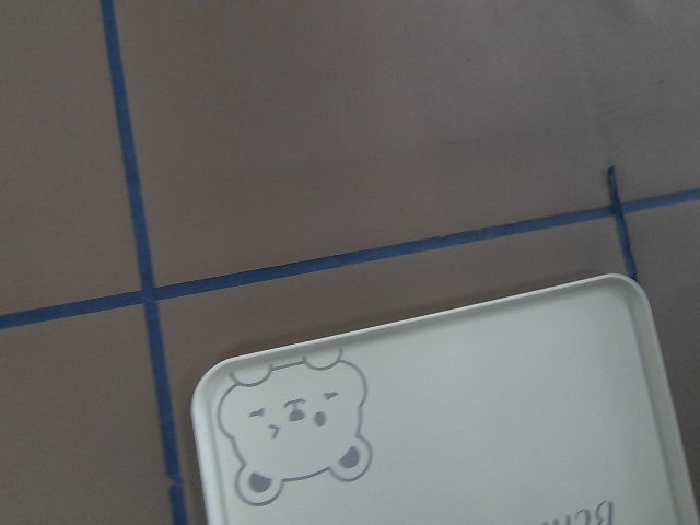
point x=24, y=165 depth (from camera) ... 37.9 centimetres.
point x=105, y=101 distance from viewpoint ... 39.5 centimetres.
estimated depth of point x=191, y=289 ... 38.8 centimetres.
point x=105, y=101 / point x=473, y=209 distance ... 30.8 centimetres.
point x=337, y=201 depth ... 41.5 centimetres.
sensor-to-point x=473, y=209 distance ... 43.3 centimetres.
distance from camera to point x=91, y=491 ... 35.8 centimetres.
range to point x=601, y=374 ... 43.2 centimetres.
